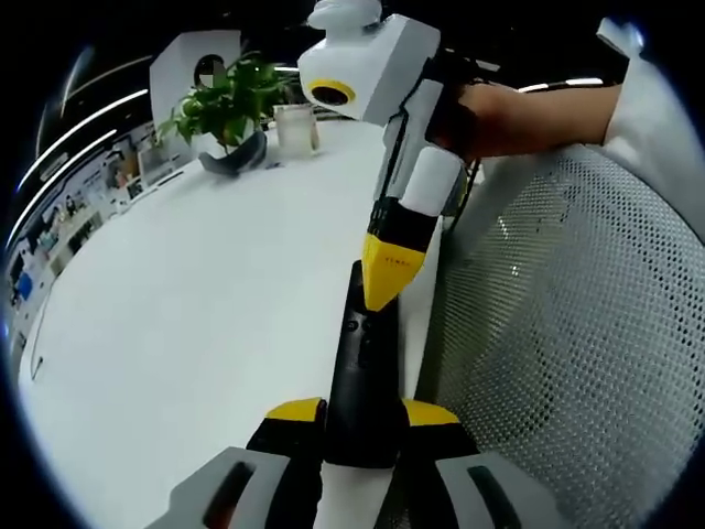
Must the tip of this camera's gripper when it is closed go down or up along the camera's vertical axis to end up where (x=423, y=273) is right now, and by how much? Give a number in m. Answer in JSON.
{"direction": "up", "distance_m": 0.058}

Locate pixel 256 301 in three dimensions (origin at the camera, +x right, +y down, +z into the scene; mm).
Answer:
(-92, 16, 182)

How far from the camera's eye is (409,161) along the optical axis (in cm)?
9.0

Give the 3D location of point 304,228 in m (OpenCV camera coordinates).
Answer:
(-0.070, -0.062, 0.259)

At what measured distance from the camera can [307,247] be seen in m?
0.233

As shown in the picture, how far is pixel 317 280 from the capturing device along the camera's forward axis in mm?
198

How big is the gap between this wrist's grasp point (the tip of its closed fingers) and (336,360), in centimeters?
1.6

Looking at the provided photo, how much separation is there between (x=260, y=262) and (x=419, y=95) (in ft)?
0.659

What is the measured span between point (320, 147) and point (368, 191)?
0.369 meters

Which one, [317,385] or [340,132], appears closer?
[317,385]

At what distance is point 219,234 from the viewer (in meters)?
0.262

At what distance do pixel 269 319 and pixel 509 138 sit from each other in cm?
20.7

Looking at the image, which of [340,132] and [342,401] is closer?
[342,401]

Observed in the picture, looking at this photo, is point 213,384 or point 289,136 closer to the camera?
point 213,384

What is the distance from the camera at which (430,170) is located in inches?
3.48

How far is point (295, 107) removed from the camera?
15.55 inches

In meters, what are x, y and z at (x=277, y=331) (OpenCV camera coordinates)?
(-0.065, 0.036, 0.161)

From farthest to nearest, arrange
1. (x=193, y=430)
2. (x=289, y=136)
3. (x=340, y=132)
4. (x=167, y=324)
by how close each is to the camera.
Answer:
1. (x=340, y=132)
2. (x=289, y=136)
3. (x=167, y=324)
4. (x=193, y=430)

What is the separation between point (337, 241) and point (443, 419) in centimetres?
19.6

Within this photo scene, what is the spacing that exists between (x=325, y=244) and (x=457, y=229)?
13.7 cm

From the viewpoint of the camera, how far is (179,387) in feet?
0.395

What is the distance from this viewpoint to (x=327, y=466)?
9.5cm

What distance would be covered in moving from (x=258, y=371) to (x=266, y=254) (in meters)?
0.131

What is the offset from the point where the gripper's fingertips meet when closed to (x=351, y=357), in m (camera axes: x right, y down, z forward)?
(-0.005, -0.008, 0.003)

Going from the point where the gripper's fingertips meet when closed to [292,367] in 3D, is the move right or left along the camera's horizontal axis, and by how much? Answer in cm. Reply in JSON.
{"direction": "left", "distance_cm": 4.5}

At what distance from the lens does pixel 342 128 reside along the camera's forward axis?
33.09 inches

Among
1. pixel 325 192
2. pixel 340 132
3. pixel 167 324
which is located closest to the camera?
pixel 167 324
